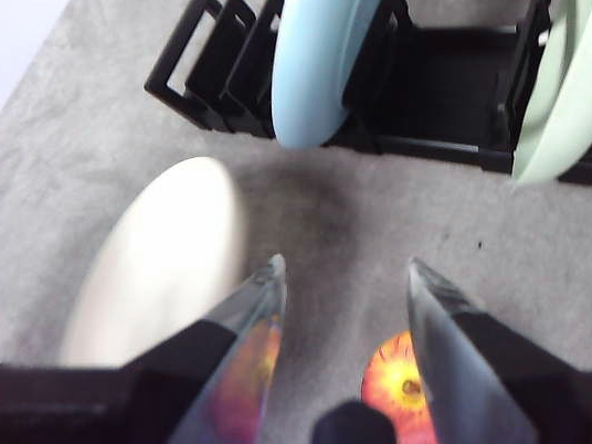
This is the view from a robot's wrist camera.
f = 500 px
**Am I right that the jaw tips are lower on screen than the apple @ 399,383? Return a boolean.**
False.

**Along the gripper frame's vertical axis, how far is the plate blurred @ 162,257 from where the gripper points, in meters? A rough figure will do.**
In the gripper frame, the vertical correction needed to align with the plate blurred @ 162,257 is 0.14 meters down.

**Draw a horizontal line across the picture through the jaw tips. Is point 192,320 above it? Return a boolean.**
False.

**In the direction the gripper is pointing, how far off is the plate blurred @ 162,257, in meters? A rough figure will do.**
Moving straight along its axis, the tool tip reaches the level of the plate blurred @ 162,257 after 0.24 meters.

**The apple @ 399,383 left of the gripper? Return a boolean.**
false

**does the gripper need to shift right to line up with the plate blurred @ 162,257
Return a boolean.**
false

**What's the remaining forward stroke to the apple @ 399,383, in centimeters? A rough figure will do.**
Projected onto the approach axis, the distance from the fingertips to the apple @ 399,383 comes to 9 centimeters.

